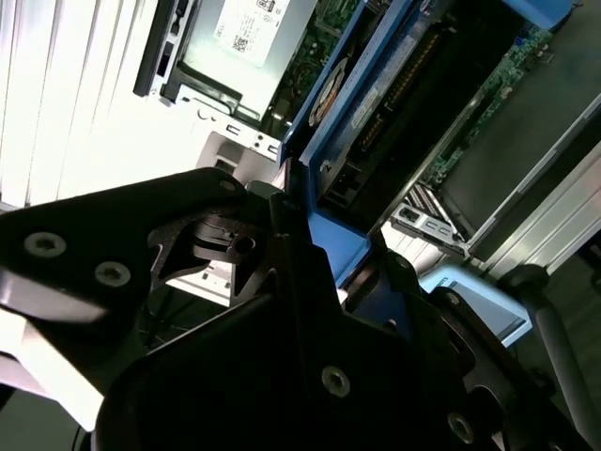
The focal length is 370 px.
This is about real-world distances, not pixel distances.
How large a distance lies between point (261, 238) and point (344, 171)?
4.3 centimetres

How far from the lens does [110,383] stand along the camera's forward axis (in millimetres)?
62

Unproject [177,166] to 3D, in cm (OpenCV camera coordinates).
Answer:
(-16.7, -7.8, 51.0)

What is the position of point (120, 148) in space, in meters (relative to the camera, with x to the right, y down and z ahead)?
(-0.241, -0.101, 0.497)

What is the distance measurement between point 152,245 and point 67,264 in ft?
0.070

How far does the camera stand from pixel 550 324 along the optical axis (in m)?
0.543

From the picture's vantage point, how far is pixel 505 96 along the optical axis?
0.439 metres

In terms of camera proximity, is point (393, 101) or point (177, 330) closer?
point (393, 101)

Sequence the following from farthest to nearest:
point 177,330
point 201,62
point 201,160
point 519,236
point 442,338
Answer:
point 177,330 → point 519,236 → point 201,160 → point 201,62 → point 442,338

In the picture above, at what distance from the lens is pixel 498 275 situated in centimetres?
60.1

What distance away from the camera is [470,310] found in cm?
12.0

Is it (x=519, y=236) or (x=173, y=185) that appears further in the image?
(x=519, y=236)

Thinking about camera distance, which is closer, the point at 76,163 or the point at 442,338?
the point at 442,338

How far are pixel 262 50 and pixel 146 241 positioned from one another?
9.92 inches

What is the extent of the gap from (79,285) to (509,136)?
44.2cm

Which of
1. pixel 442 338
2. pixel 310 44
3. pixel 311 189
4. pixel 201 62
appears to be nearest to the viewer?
pixel 442 338

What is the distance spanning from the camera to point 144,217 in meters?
0.083

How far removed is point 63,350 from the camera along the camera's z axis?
0.207 ft

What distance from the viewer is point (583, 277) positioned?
1548 millimetres

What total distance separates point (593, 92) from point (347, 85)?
0.900 ft

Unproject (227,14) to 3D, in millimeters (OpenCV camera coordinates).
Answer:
(-54, -157, 276)

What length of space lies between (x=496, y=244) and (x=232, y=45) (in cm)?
30.2

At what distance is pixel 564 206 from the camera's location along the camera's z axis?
53.7cm
